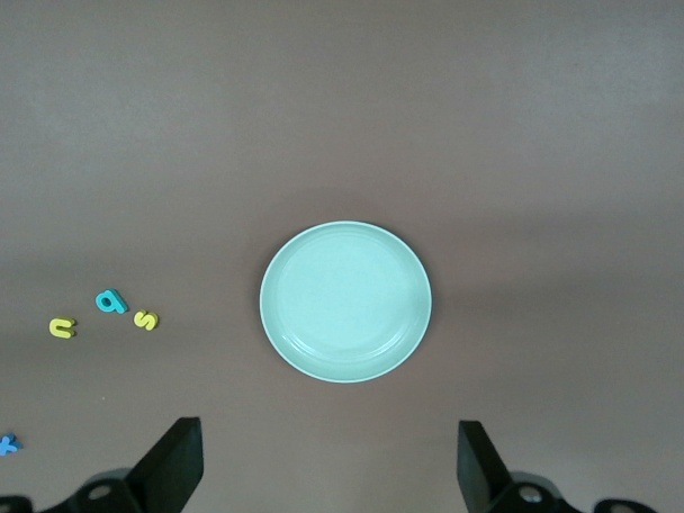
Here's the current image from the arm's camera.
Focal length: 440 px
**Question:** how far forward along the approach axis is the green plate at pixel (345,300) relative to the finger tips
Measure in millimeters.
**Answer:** 364

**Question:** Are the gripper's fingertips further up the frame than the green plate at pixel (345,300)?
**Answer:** no

